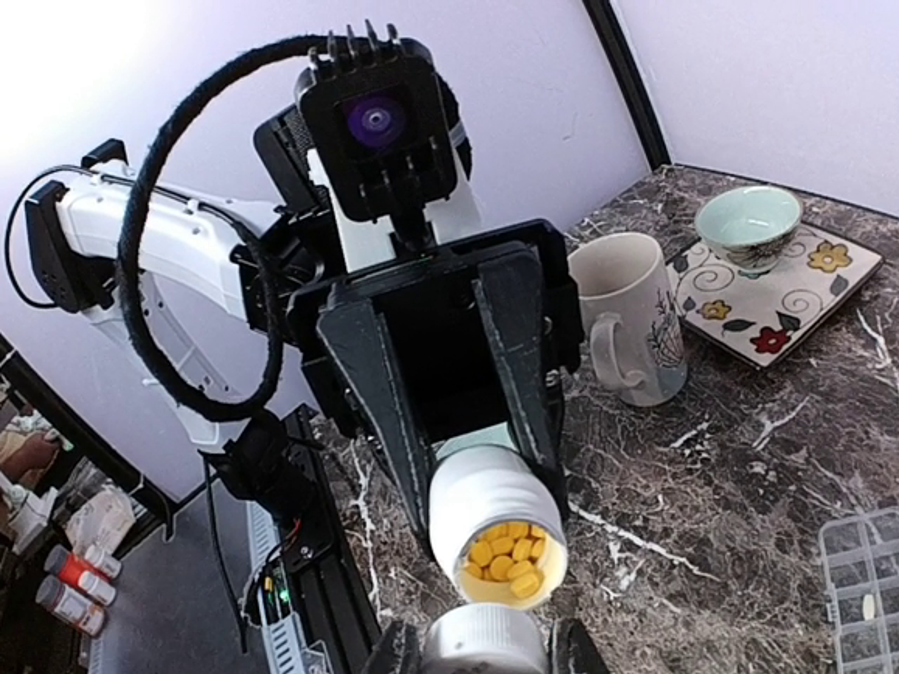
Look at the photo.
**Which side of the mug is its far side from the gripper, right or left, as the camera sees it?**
right

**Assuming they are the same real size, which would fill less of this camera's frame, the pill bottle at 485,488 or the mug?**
the mug

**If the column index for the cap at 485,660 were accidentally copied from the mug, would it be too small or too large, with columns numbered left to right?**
too large

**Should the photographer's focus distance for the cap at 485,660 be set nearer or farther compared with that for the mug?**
nearer

